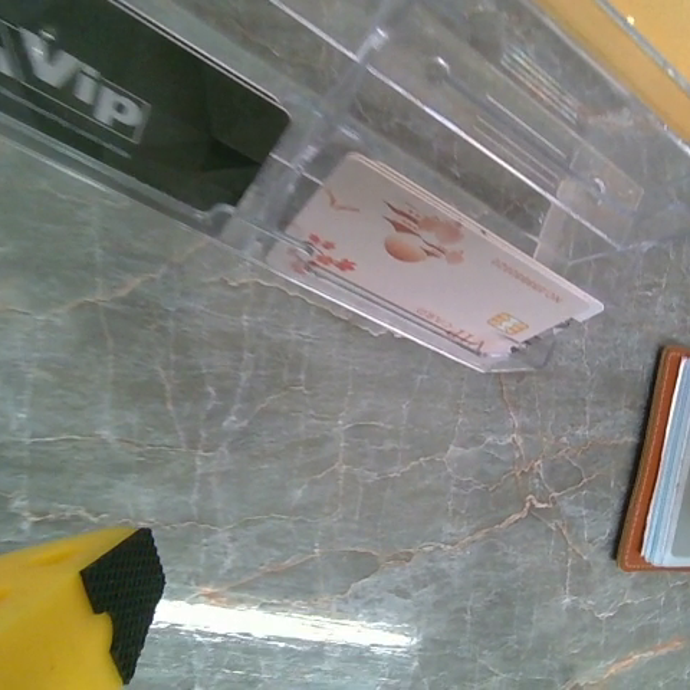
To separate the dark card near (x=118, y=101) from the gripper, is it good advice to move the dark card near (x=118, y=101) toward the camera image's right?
no

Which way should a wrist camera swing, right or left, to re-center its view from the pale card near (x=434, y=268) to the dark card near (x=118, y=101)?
left

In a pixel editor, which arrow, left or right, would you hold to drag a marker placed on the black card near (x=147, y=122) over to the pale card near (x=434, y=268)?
right

